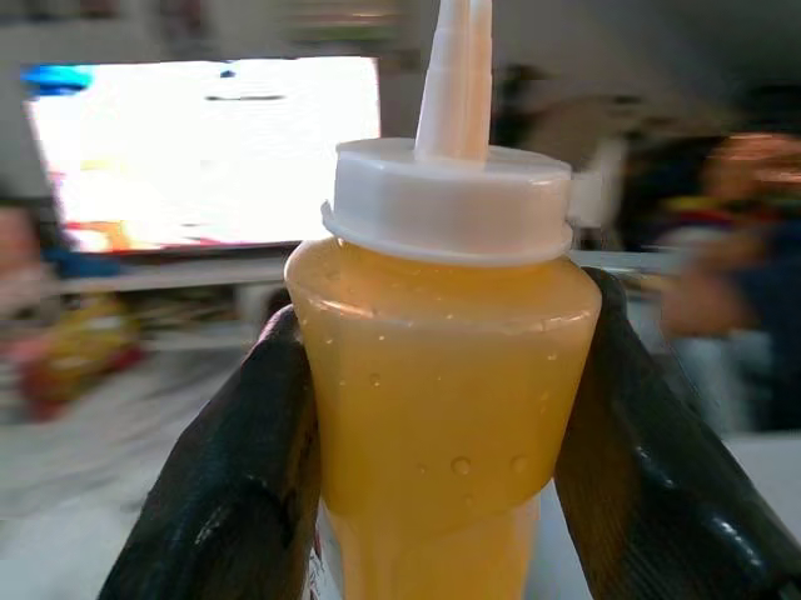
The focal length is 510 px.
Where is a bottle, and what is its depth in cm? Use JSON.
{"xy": [446, 311], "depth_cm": 6.0}
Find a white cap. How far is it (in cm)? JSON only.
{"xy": [446, 199], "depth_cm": 5.9}
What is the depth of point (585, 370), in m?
0.072
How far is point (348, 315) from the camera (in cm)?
6.2
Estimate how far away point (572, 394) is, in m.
0.070
